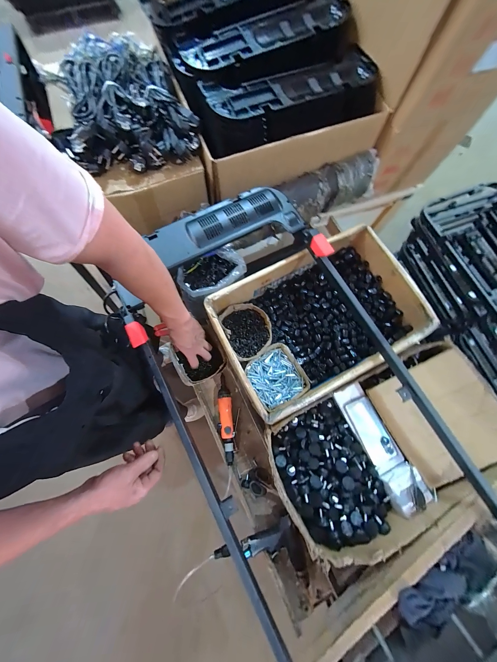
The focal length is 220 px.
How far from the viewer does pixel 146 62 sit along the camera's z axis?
0.625m

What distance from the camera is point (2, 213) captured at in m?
0.201

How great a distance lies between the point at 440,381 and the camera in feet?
1.896

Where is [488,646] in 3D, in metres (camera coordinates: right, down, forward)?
(0.426, 0.560, 0.396)

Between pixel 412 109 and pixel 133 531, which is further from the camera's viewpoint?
pixel 133 531

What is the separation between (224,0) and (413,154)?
2.320 feet

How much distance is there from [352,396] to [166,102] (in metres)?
0.897

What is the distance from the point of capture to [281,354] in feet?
2.187

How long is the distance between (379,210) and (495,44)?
51.6 centimetres

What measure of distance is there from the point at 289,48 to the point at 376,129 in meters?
0.306

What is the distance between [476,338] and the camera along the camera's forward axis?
993 mm

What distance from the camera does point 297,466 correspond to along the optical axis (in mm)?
560

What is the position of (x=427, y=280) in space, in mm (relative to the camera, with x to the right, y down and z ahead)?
(907, -255, 1129)

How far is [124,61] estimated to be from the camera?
62.3 cm

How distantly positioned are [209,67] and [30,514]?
102.1 centimetres

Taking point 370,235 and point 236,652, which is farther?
point 236,652

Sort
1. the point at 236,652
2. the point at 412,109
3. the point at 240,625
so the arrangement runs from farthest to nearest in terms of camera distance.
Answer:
the point at 240,625
the point at 236,652
the point at 412,109

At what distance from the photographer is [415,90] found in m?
0.609

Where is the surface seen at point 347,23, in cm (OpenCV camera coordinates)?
(27.2, -84.3, 61.1)

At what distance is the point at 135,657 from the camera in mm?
849

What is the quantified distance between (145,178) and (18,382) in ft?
1.869

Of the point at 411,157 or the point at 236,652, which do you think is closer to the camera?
the point at 411,157

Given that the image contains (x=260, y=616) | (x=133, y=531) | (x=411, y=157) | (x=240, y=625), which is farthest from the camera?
(x=133, y=531)
